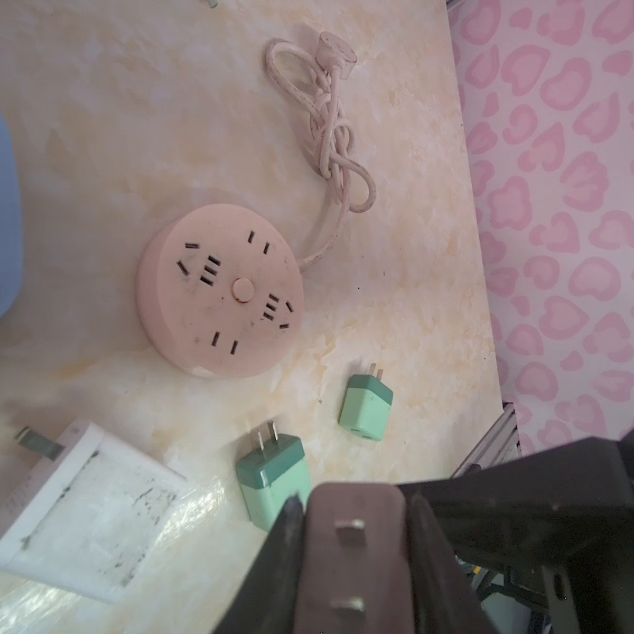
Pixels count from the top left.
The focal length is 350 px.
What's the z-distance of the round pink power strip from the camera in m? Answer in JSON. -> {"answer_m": 0.206}
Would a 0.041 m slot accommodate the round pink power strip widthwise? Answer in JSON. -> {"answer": false}
